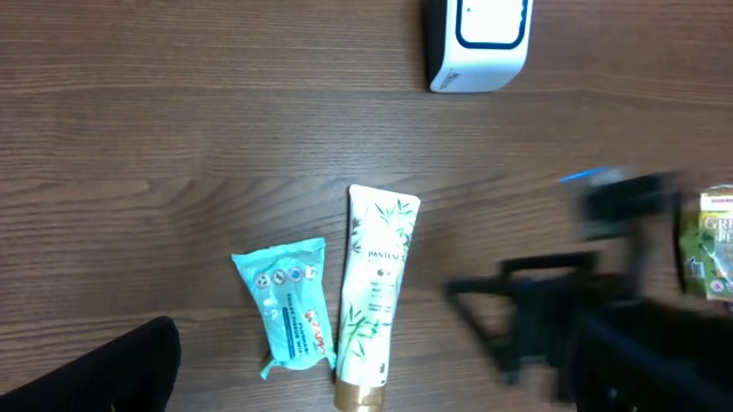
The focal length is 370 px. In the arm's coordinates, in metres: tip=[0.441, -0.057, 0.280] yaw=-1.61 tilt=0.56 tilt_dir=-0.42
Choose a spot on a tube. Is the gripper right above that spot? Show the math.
Tube: at (383, 216)
Where the gripper would land: (303, 258)
Gap right in the image ≈ 0.077 m
Gap up in the image ≈ 0.041 m
Image right, in the arm's axes = (cos(yaw), sin(yaw)) = (cos(-1.61), sin(-1.61)) = (-0.039, -0.999)
Image up, in the arm's axes = (-sin(yaw), cos(yaw)) = (0.999, -0.039)
Move = gap right × image right + gap up × image up = 0.077 × (-0.039, -0.999) + 0.041 × (0.999, -0.039) = (0.038, -0.079) m
New position = tip + move = (0.441, -0.057) + (0.038, -0.079) = (0.479, -0.136) m
Distance to move = √(0.038² + (-0.079)²) = 0.088 m
Lined up (within 0.02 m)? 0.088 ≥ 0.02, so no
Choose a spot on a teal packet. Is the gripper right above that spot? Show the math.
Teal packet: at (281, 269)
Where the gripper would land: (303, 258)
Gap right in the image ≈ -0.021 m
Gap up in the image ≈ -0.011 m
Image right, in the arm's axes = (cos(yaw), sin(yaw)) = (cos(-1.61), sin(-1.61)) = (-0.039, -0.999)
Image up, in the arm's axes = (-sin(yaw), cos(yaw)) = (0.999, -0.039)
Move = gap right × image right + gap up × image up = -0.021 × (-0.039, -0.999) + (-0.011) × (0.999, -0.039) = (-0.010, 0.021) m
New position = tip + move = (0.441, -0.057) + (-0.010, 0.021) = (0.431, -0.036) m
Distance to move = √((-0.010)² + 0.021²) = 0.023 m
Lined up (within 0.02 m)? 0.023 ≥ 0.02, so no
